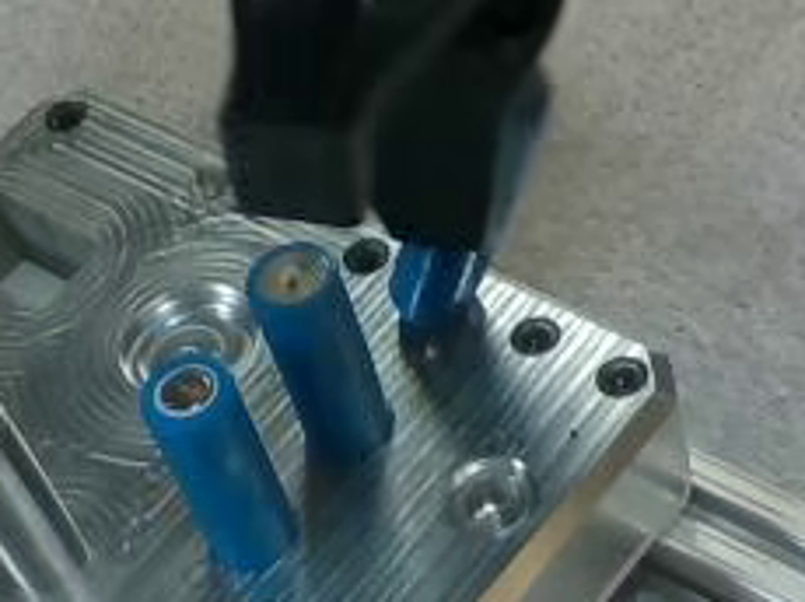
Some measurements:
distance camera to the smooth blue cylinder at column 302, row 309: 15.6 in
